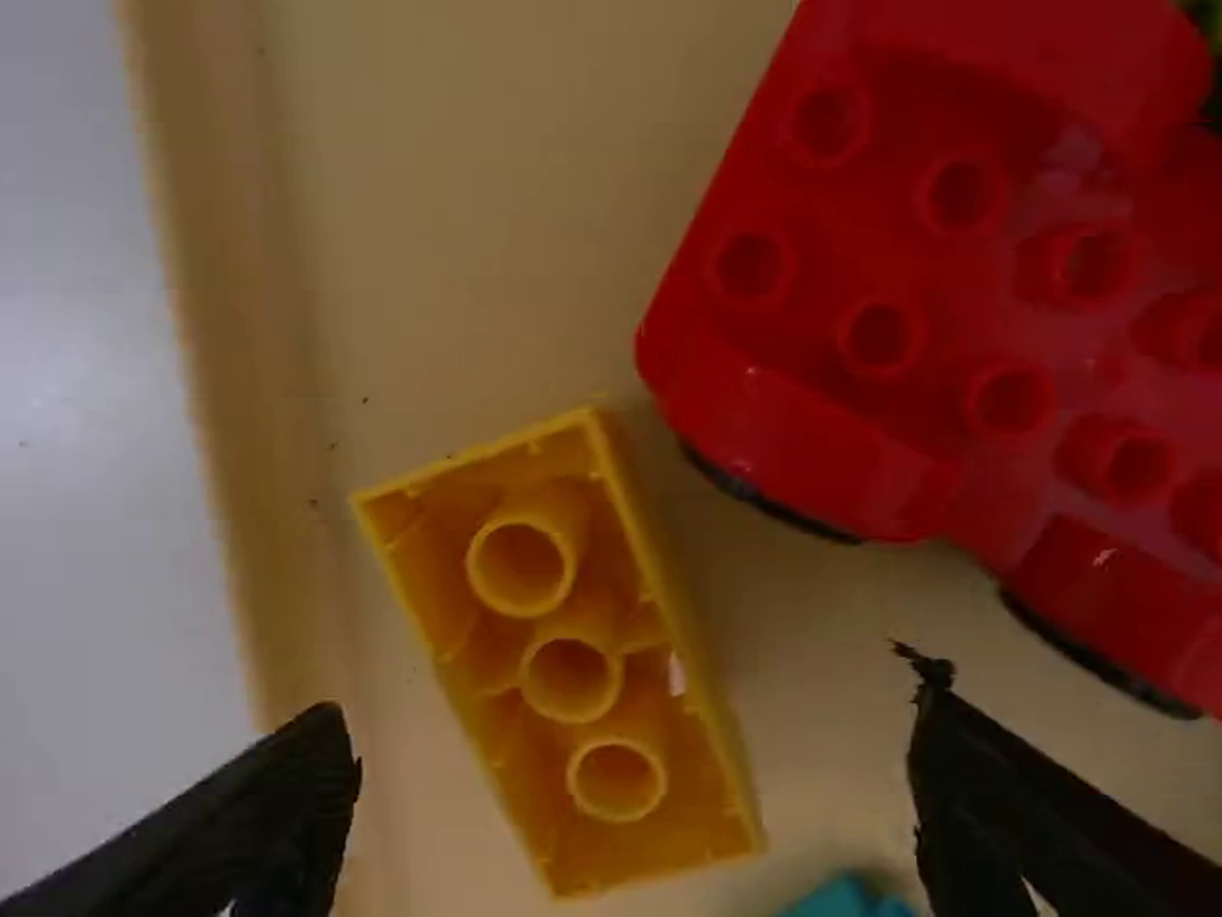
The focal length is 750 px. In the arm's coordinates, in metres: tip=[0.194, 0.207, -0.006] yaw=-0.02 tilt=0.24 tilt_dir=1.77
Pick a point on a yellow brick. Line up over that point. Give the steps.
Yellow brick: pixel (692, 717)
Where the gripper would land: (632, 722)
Error right in the image ≈ 0.008 m
Error up in the image ≈ -0.001 m
Image right, in the arm's axes = (cos(yaw), sin(yaw)) = (cos(-0.02), sin(-0.02)) = (1.000, -0.020)
Image up, in the arm's axes = (-sin(yaw), cos(yaw)) = (0.020, 1.000)
Move = error right · image right + error up · image up = 0.008 · (1.000, -0.020) + (-0.001) · (0.020, 1.000) = (0.008, -0.001) m
New position = tip + move = (0.194, 0.207) + (0.008, -0.001) = (0.202, 0.206) m
Length of the move = √(0.008² + (-0.001)²) = 0.008 m
Lined up before moving (within 0.02 m)? 0.008 < 0.02, so yes
